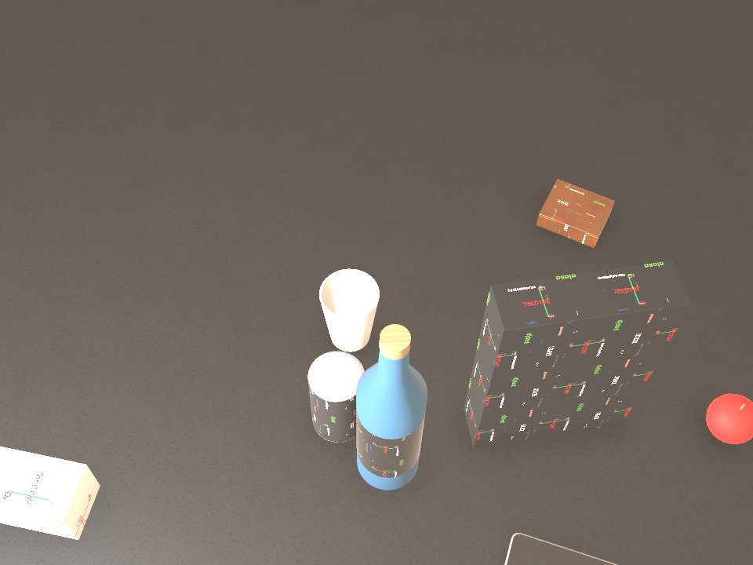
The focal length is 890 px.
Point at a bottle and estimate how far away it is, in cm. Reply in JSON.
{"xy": [390, 413], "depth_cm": 92.0}
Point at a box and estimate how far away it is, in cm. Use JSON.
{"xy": [575, 213], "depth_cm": 128.9}
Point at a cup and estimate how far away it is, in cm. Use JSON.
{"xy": [349, 301], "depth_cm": 118.6}
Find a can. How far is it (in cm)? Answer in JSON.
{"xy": [334, 395], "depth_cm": 101.7}
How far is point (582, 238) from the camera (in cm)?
128.3
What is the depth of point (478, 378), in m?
1.03
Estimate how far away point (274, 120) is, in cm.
142.0
